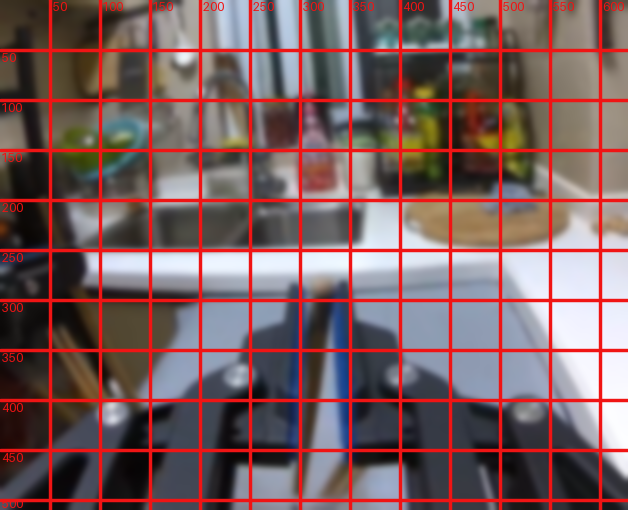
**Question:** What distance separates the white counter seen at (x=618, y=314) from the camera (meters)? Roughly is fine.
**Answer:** About 0.41 m.

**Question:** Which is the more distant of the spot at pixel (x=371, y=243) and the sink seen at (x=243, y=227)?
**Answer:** It would be the sink seen at (x=243, y=227).

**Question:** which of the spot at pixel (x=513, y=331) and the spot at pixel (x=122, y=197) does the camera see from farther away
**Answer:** I'd go with the spot at pixel (x=122, y=197).

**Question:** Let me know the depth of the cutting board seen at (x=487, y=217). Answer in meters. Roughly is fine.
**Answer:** About 0.74 m.

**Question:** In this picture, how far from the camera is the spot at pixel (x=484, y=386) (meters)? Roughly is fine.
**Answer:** Estimated at 0.42 m.

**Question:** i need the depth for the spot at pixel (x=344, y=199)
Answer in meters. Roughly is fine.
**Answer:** About 1.08 m from the camera.

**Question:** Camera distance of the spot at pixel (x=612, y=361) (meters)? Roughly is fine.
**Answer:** Approximately 0.34 m.

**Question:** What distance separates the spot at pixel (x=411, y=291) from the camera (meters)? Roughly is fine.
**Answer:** I'd estimate 0.64 m.

